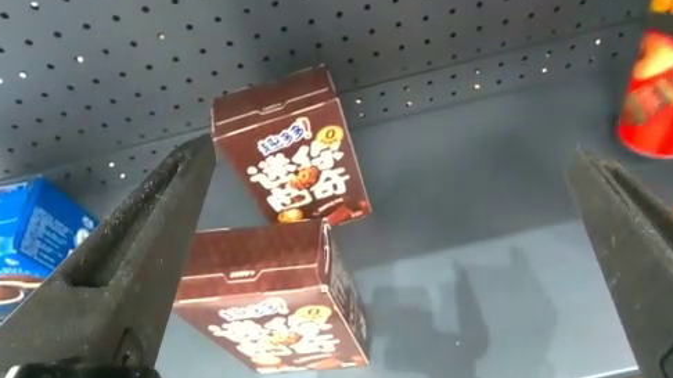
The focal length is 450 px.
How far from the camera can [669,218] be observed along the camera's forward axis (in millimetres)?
89

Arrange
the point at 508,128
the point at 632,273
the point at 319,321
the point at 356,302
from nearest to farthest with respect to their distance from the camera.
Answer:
the point at 632,273, the point at 319,321, the point at 356,302, the point at 508,128

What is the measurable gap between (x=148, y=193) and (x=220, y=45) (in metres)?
0.338

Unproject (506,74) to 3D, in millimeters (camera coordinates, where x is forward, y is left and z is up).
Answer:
(473, -181, 122)

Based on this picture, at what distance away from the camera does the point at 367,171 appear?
0.470 m

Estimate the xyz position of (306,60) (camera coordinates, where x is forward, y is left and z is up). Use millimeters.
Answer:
(432, 27, 123)

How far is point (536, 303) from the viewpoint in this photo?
1.171 ft

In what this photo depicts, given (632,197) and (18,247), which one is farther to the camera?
(18,247)

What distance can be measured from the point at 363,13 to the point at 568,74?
9.62 inches

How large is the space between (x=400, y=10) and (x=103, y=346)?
15.39 inches

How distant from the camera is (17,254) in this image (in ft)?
1.260

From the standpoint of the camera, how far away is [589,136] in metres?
0.438

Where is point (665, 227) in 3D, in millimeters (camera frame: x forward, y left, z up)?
(89, -67, -8)

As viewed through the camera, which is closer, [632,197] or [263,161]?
[632,197]

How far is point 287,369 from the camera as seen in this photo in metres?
0.351

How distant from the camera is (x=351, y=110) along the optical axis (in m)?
0.487

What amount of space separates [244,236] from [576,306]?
264mm

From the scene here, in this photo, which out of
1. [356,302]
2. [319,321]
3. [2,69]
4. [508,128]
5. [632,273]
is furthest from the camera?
[508,128]

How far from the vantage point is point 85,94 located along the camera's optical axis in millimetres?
422

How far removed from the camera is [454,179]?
44.2 cm

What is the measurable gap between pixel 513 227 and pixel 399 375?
162mm

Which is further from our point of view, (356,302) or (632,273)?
(356,302)
